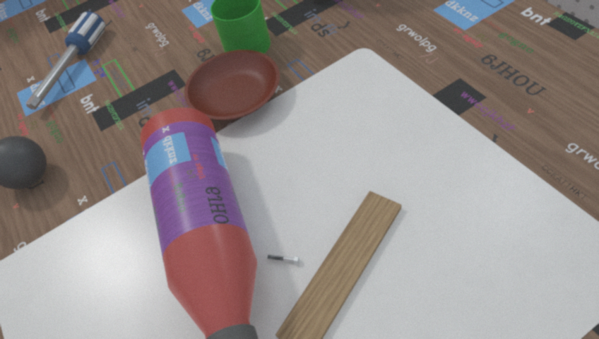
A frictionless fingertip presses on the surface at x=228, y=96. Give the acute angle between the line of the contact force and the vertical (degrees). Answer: approximately 0°
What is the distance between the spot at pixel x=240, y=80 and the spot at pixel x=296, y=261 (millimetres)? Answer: approximately 185 mm
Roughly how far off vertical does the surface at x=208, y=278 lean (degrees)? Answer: approximately 67°
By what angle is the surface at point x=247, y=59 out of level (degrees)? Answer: approximately 48°
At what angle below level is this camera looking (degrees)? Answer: approximately 53°
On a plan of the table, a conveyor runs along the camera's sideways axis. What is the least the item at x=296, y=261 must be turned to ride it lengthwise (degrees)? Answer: approximately 12°
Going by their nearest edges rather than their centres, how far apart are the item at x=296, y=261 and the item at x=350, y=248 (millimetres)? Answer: approximately 15 mm
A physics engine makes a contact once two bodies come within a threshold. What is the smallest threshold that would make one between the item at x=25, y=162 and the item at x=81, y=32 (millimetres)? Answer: approximately 52 mm
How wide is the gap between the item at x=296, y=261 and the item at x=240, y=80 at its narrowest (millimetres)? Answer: approximately 120 mm
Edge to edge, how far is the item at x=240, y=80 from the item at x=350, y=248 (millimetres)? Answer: approximately 115 mm
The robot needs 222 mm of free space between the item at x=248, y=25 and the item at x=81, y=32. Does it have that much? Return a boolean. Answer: false
